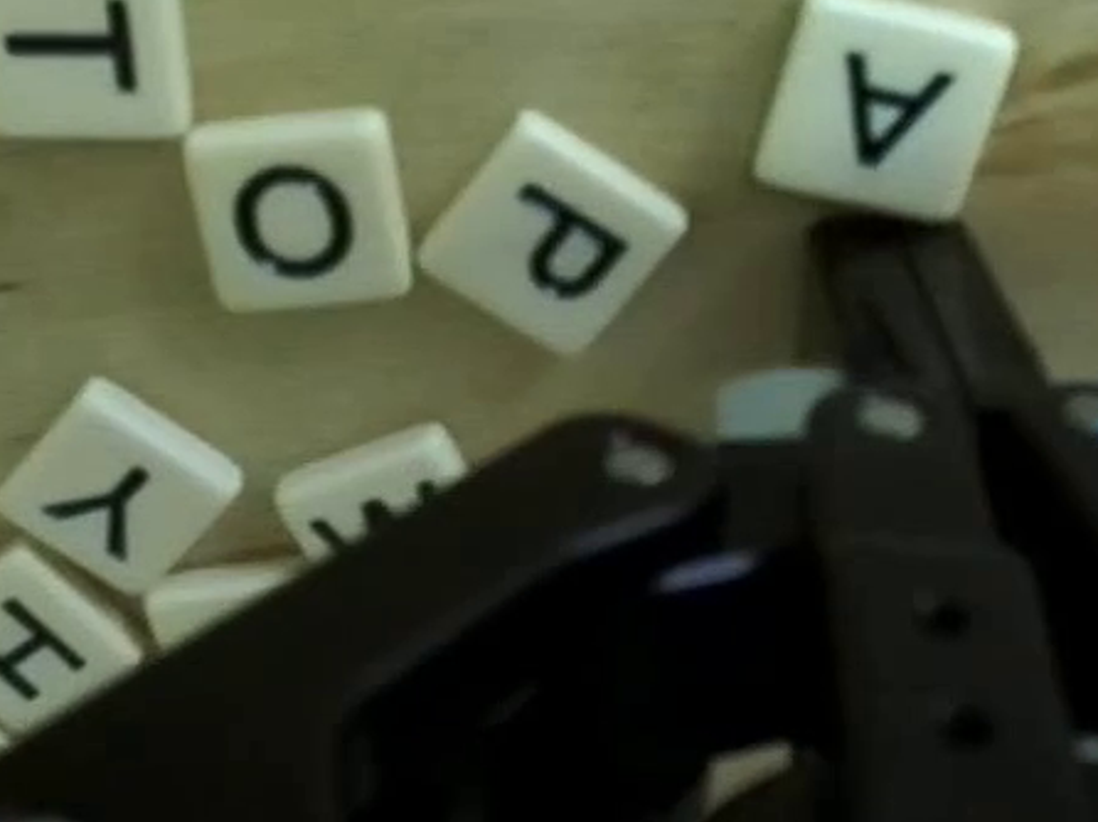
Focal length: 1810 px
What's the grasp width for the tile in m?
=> 0.020 m wide.
